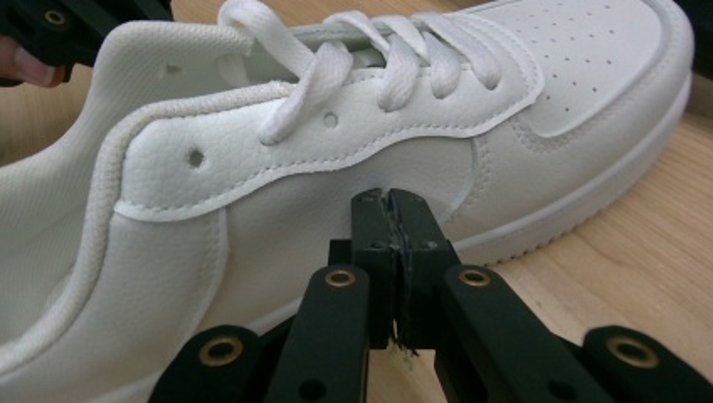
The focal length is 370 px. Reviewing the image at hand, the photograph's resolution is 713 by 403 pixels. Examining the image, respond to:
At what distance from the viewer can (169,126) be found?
81mm

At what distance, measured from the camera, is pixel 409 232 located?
3.26 inches

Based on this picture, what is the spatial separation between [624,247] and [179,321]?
0.155 m

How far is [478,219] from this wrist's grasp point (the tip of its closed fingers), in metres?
0.030

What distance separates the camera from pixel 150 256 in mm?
89

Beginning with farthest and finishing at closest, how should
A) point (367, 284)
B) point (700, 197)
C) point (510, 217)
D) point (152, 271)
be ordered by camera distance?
point (700, 197) > point (510, 217) > point (152, 271) > point (367, 284)

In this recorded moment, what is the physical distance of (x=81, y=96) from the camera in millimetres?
277

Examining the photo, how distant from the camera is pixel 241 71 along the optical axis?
0.328 ft

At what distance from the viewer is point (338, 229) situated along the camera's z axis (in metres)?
0.106

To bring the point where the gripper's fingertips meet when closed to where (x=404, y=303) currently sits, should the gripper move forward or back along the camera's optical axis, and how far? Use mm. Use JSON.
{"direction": "back", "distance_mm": 34}

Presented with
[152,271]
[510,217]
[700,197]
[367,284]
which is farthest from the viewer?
[700,197]

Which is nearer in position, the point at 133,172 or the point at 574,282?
the point at 133,172

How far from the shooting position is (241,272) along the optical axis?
0.095 m

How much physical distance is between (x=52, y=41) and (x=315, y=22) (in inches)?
6.54

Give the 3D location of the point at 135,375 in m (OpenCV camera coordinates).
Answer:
(-0.058, 0.046, 0.096)

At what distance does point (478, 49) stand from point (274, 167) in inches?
2.58

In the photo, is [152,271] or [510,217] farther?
[510,217]

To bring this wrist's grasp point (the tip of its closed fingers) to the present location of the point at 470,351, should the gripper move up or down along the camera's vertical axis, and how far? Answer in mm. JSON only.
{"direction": "down", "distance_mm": 18}

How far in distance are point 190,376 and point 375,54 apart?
0.093 metres

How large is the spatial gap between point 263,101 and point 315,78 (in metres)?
0.014

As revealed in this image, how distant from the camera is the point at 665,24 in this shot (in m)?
0.139

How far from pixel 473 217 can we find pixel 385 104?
4.6 centimetres

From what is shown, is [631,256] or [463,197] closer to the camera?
[463,197]

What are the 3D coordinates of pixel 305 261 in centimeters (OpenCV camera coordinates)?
(-1.5, 1.7, 10.6)

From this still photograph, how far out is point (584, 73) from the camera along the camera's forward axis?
0.417 ft

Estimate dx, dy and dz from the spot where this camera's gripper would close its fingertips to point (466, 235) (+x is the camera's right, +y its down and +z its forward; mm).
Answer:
(27, 5, 5)

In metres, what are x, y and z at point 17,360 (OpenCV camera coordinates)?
(-0.082, 0.039, 0.088)
